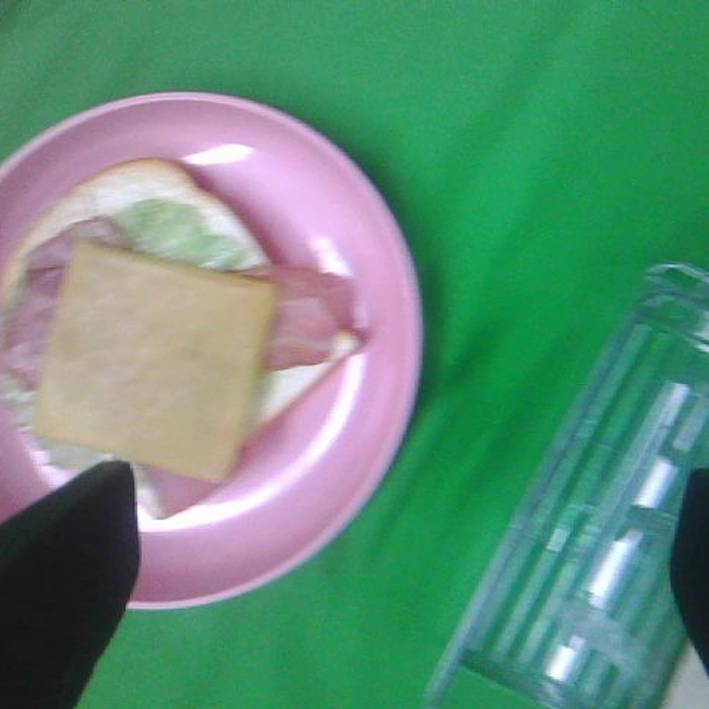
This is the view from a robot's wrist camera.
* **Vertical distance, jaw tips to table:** 8.2 in
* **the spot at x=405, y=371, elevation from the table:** 0.9 in
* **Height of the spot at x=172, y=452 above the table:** 1.3 in
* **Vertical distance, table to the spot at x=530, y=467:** 0.0 in
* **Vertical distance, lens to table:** 13.0 in
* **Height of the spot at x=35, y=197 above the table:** 0.7 in
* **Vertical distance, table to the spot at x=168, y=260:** 1.1 in
